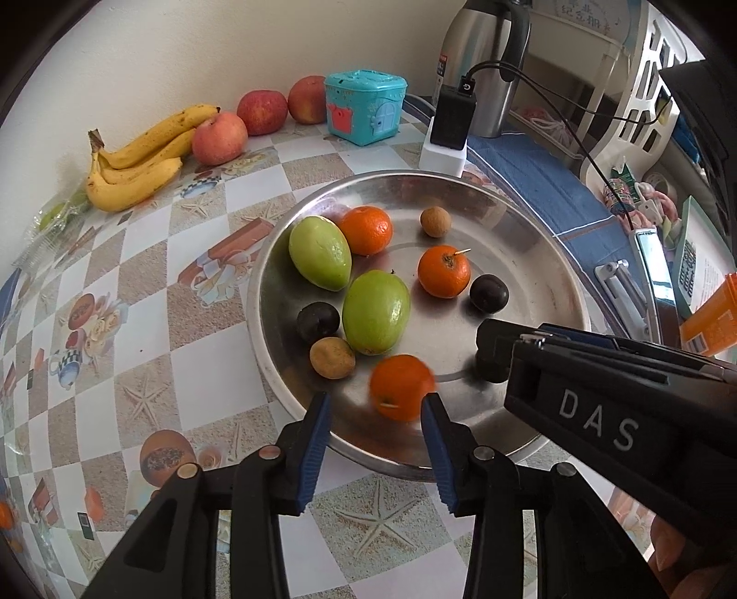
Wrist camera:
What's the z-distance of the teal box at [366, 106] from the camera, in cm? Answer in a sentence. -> The teal box at [366, 106] sits 24.4 cm from the camera.
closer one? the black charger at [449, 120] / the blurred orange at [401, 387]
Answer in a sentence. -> Looking at the black charger at [449, 120] and the blurred orange at [401, 387], the camera sits closer to the blurred orange.
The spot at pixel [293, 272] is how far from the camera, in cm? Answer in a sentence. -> The spot at pixel [293, 272] has a depth from the camera of 19.0 cm.
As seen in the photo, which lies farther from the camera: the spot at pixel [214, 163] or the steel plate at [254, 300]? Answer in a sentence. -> When the spot at pixel [214, 163] and the steel plate at [254, 300] are compared by camera distance, the farther is the spot at pixel [214, 163].
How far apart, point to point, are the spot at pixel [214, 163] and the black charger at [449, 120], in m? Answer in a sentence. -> Taking depth into account, the spot at pixel [214, 163] and the black charger at [449, 120] are 0.275 m apart.
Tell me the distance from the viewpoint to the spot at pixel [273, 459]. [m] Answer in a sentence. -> The camera is separated from the spot at pixel [273, 459] by 0.074 m.
